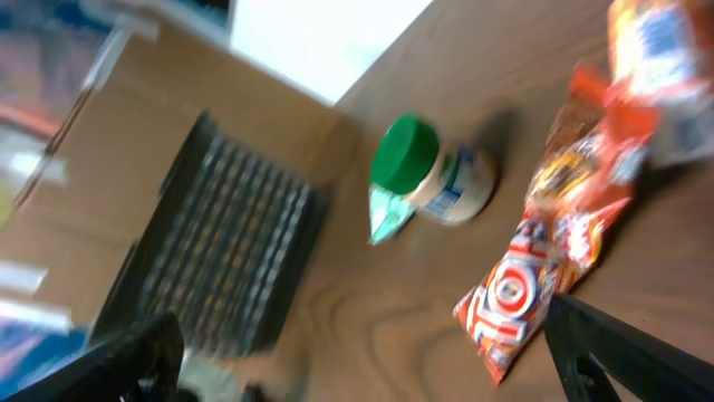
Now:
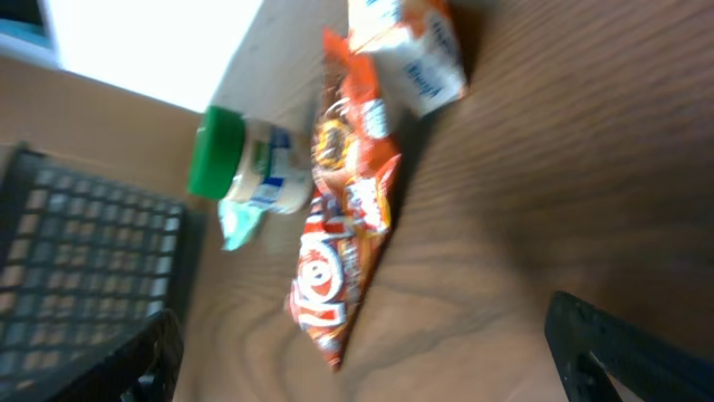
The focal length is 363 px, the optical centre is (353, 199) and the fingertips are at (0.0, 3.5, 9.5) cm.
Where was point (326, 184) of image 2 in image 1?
[537, 210]
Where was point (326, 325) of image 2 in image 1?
[503, 340]
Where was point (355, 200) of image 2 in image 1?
[563, 230]
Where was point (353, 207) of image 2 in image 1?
[559, 236]
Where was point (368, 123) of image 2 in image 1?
[620, 166]
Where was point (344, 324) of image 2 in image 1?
[521, 343]
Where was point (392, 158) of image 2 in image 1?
[620, 200]
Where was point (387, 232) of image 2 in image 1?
[590, 268]
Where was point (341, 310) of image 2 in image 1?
[523, 330]
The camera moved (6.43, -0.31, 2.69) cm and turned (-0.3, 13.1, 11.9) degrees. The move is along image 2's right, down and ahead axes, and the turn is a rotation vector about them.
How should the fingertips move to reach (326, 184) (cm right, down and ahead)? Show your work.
Same point in image 1: (537, 210)
Lens distortion: small
Without the rotation = (537, 210) rotated by (0.3, -13.1, -11.9) degrees = (441, 180)
Shift in x = 441 - 326 = 115 px
Pixels from centre = 441 - 353 = 88 px
Depth = (focal length · move right - pixels from centre · move ahead) / shift = (363 · 6.43 - 88 · 2.69) / 115 = (2334.09 - 236.72) / 115 = 2097.37 / 115 = 18.2 cm
Right of the camera = (x - centre x) · depth / focal length = (326 - 353) · 18.2 / 363 = -1.4 cm
Down from the camera = (y - centre y) · depth / focal length = (184 - 199) · 18.2 / 363 = -0.8 cm
From the fingertips = (right, down, depth) - fingertips = (-1.4, -0.8, 18.2) - (0.0, 3.5, 9.5) = (-1.4, -4.3, 8.7) cm
Would closing now pinch that exact spot? no
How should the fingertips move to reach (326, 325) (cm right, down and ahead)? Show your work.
Same point in image 1: (503, 340)
Lens distortion: small
Without the rotation = (503, 340) rotated by (0.3, -13.1, -11.9) degrees = (436, 305)
Shift in x = 436 - 326 = 110 px
Pixels from centre = 436 - 353 = 83 px
Depth = (focal length · move right - pixels from centre · move ahead) / shift = (363 · 6.43 - 83 · 2.69) / 110 = (2334.09 - 223.27) / 110 = 2110.82 / 110 = 19.2 cm
Right of the camera = (x - centre x) · depth / focal length = (326 - 353) · 19.2 / 363 = -1.4 cm
Down from the camera = (y - centre y) · depth / focal length = (325 - 199) · 19.2 / 363 = 6.7 cm
From the fingertips = (right, down, depth) - fingertips = (-1.4, 6.7, 19.2) - (0.0, 3.5, 9.5) = (-1.4, 3.2, 9.7) cm
Would closing now pinch that exact spot? no
